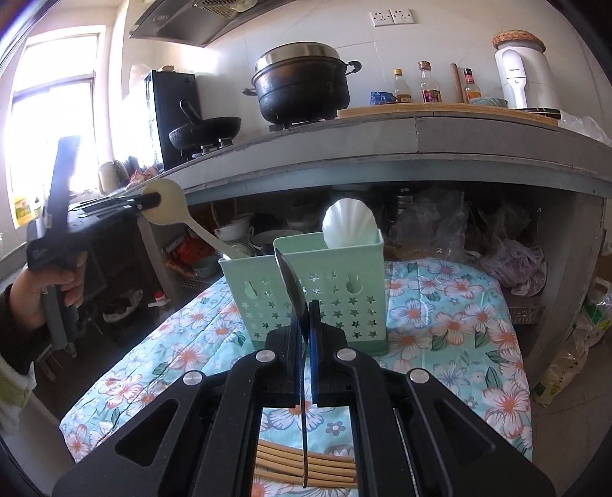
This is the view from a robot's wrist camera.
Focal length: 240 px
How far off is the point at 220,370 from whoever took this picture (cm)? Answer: Estimated at 26.8 centimeters.
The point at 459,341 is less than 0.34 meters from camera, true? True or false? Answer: true
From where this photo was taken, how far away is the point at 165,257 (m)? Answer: The depth is 0.861 meters.
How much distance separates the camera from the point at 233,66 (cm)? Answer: Approximately 87.7 centimeters.
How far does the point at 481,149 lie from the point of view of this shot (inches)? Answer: The depth is 9.8 inches.
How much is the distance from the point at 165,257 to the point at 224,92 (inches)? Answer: 34.3 inches or so.
